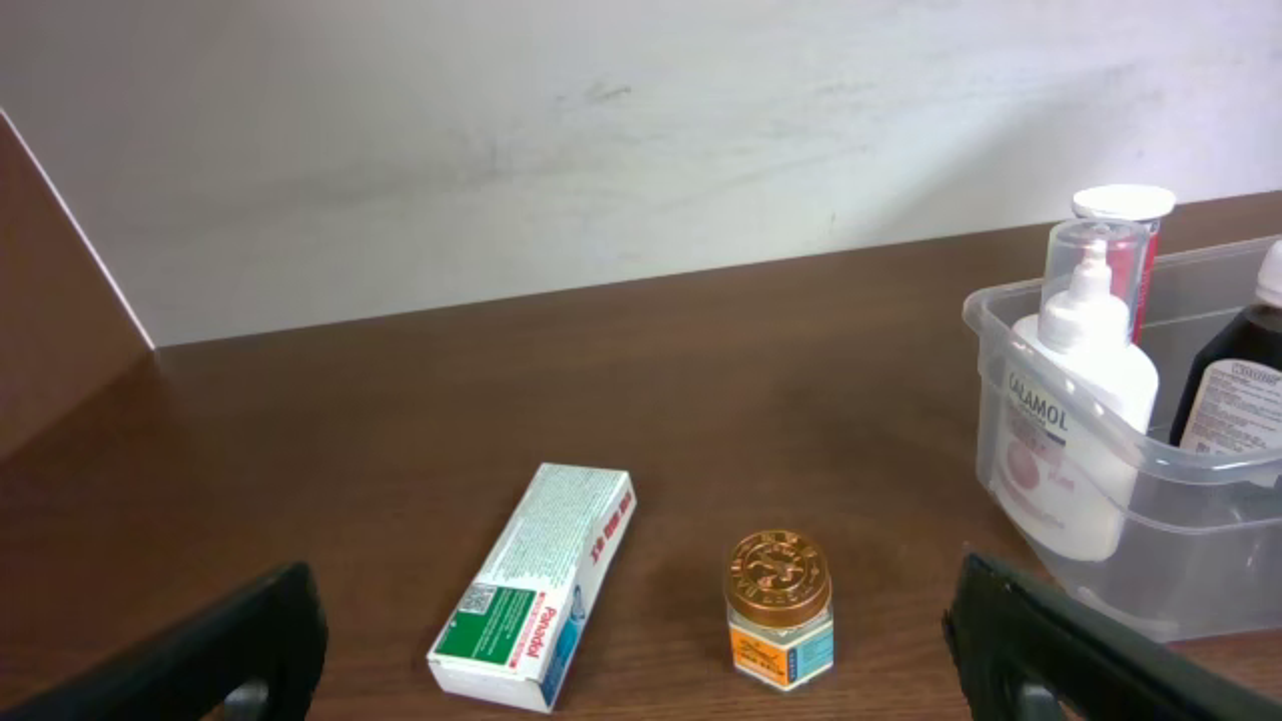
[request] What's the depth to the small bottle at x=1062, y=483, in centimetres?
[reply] Estimated at 26.0 centimetres.
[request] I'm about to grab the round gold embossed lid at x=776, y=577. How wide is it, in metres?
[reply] Approximately 0.038 metres.
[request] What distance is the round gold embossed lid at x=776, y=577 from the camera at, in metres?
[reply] That's 0.239 metres.
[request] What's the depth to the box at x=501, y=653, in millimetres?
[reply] 257 millimetres or so.
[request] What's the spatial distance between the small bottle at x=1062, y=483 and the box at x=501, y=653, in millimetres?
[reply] Looks like 235 millimetres.
